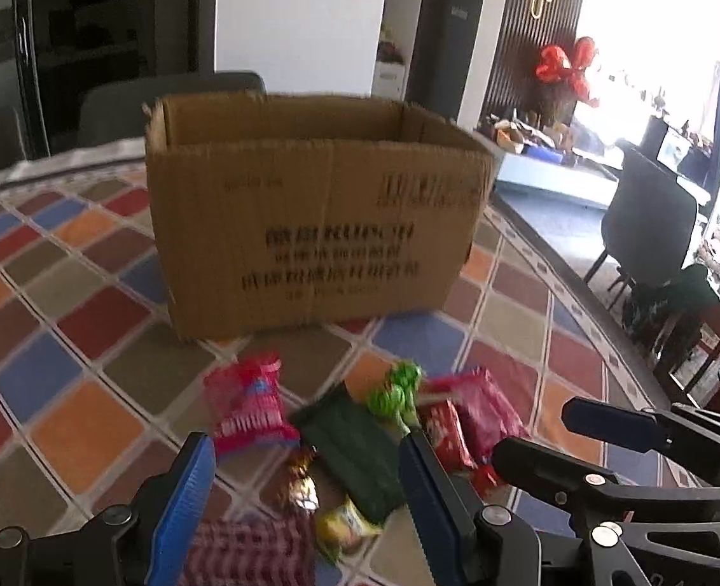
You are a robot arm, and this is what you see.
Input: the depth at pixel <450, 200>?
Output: 26.1 cm.
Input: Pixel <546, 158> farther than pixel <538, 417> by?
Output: 198.5 cm.
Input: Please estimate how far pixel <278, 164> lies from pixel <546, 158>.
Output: 256.0 cm.
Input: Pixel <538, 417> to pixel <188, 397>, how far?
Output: 26.4 cm.
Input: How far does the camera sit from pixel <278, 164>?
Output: 20.3 cm.
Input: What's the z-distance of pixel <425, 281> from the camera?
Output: 30.9 cm.
